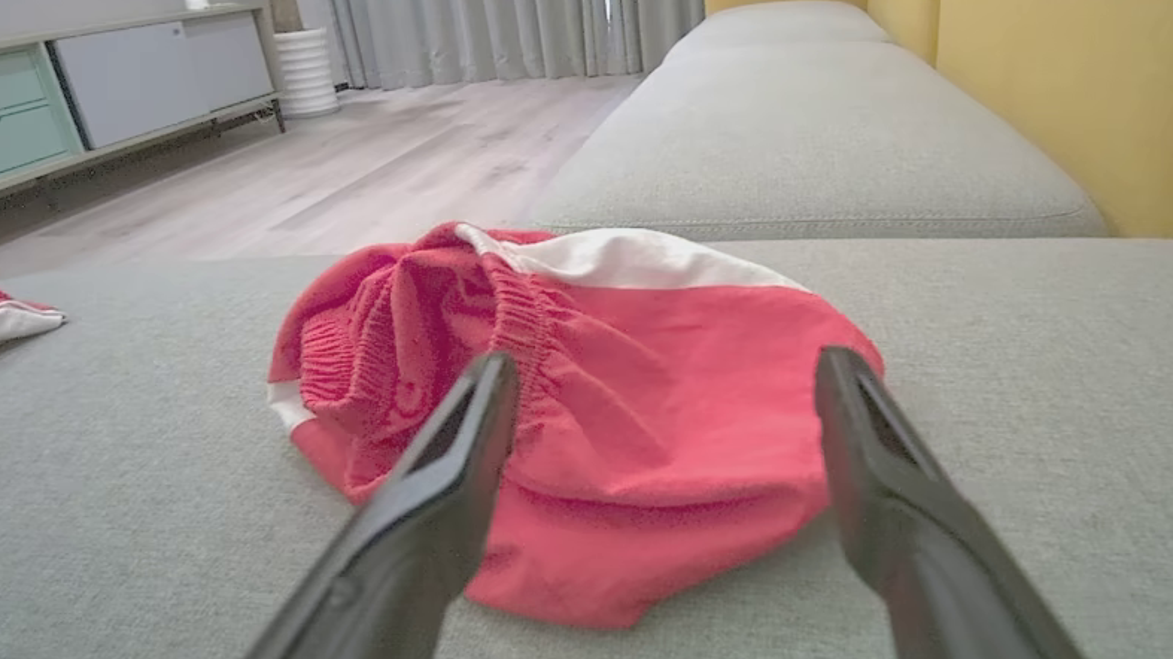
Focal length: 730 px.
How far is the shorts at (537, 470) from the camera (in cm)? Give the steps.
Physical size ≈ 13.4 cm
Edge pixels: (488, 605), (626, 230)
Size in the image = √((626 − 488)² + (605 − 230)²) = 400 px
Depth = focal length × physical size / size in the image = 730 × 13.4 / 400 = 24.5 cm
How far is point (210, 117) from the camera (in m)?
2.59
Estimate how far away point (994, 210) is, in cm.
63.6
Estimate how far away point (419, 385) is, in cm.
25.4
